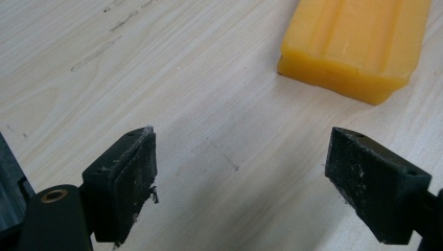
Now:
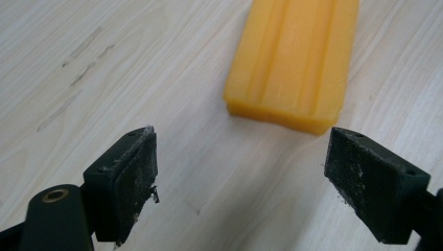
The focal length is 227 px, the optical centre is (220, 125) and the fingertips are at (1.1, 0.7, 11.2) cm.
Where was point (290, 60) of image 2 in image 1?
[359, 15]
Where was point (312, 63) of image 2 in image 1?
[384, 20]
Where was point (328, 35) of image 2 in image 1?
out of view
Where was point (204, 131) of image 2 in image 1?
[249, 87]
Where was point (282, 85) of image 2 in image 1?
[348, 40]
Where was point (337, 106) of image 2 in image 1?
[412, 65]
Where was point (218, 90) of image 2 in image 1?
[268, 49]
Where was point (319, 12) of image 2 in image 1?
out of view
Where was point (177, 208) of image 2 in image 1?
[214, 161]
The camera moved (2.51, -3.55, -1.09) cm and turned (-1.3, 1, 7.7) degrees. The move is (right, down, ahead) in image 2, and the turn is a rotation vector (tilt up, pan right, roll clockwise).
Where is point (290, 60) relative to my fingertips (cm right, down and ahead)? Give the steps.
In image 1: (359, 15)
Lens distortion: small
Corrected for the turn = (359, 15) rotated by (1.3, -1, -7.7) degrees = (339, -8)
Disparity in y = -8 - 60 = -68 px
Pixels from centre = -8 - 125 = -133 px
Depth = (focal length * move down - pixels from centre * move ahead) / disparity = (227 * (-3.55) - (-133) * (-1.09)) / (-68) = (-805.85 - 144.97) / (-68) = -950.82 / (-68) = 14.0 cm
Right of the camera = (x - centre x) * depth / focal length = (290 - 220) * 14.0 / 227 = 4.3 cm
Down from the camera = (y - centre y) * depth / focal length = (60 - 125) * 14.0 / 227 = -4.0 cm
From the fingertips = (right, down, depth) - fingertips = (4.3, -4.0, 14.0) - (1.1, 0.7, 11.2) = (3.2, -4.7, 2.8) cm
Would the fingertips close on that exact spot? no
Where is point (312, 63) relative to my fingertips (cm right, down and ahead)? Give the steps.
In image 1: (384, 20)
Lens distortion: small
Corrected for the turn = (384, 20) rotated by (1.3, -1, -7.7) degrees = (364, -6)
Disparity in y = -6 - 63 = -69 px
Pixels from centre = -6 - 125 = -131 px
Depth = (focal length * move down - pixels from centre * move ahead) / disparity = (227 * (-3.55) - (-131) * (-1.09)) / (-69) = (-805.85 - 142.79) / (-69) = -948.64 / (-69) = 13.7 cm
Right of the camera = (x - centre x) * depth / focal length = (312 - 220) * 13.7 / 227 = 5.6 cm
Down from the camera = (y - centre y) * depth / focal length = (63 - 125) * 13.7 / 227 = -3.7 cm
From the fingertips = (right, down, depth) - fingertips = (5.6, -3.7, 13.7) - (1.1, 0.7, 11.2) = (4.5, -4.4, 2.5) cm
Would the fingertips close on that exact spot? no
